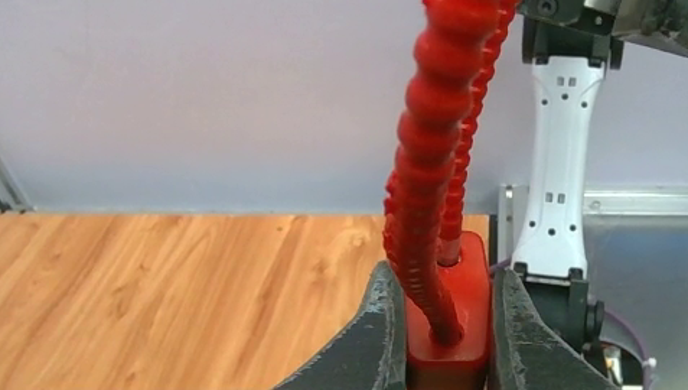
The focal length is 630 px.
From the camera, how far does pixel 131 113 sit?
2.915 ft

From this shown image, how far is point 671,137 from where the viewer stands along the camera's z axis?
2.409ft

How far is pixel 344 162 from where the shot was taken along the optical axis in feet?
2.845

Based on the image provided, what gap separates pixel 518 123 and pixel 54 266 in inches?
24.09

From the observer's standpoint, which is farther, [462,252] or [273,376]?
[273,376]

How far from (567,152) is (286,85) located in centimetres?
41.2

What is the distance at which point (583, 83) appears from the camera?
0.509m

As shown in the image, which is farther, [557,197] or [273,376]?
[273,376]

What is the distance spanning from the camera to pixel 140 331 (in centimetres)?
74.2

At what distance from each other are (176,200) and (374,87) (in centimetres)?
36.2

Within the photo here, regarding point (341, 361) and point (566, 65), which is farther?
point (566, 65)

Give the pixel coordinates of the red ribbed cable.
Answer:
(462, 70)

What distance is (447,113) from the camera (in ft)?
0.208

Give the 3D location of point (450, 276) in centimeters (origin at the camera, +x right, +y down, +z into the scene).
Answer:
(2.2, 1.7, 12.5)

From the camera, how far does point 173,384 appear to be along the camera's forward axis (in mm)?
674

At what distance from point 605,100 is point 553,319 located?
0.360m

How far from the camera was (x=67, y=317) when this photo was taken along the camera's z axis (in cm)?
78.2

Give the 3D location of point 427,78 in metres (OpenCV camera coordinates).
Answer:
(0.008, -0.012, 0.062)
